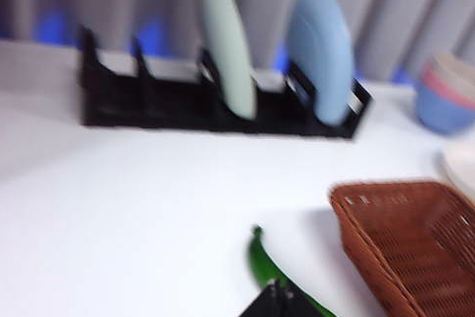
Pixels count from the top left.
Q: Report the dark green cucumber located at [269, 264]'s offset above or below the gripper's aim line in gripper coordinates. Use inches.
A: Go 5.1 in down.
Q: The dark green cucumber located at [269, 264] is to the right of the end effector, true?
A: no
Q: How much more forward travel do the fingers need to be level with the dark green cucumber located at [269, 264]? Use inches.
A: Around 10.4 in forward.
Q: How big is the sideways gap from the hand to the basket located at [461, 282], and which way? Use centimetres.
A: About 20.0 cm to the right.
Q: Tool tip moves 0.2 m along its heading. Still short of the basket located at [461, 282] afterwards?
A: yes
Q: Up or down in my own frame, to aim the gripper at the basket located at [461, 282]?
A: Move the gripper down.
